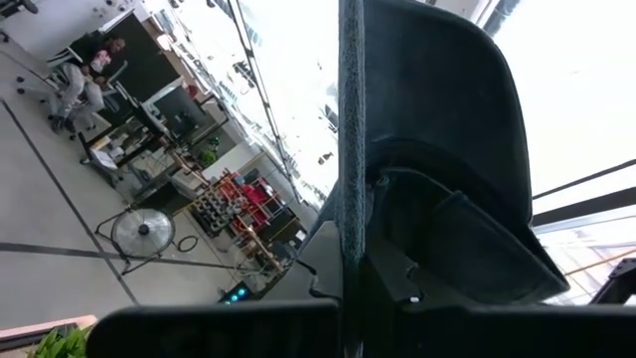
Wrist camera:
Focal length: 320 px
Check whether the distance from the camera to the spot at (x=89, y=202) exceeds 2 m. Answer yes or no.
yes
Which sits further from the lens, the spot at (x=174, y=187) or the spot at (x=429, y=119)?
the spot at (x=174, y=187)
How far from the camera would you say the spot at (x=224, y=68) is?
I'd estimate 4.75 m.
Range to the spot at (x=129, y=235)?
3.00 m, roughly.
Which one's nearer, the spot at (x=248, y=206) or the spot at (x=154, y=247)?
The spot at (x=154, y=247) is closer.
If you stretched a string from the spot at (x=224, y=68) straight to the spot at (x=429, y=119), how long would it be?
Best guess: 5.09 m.
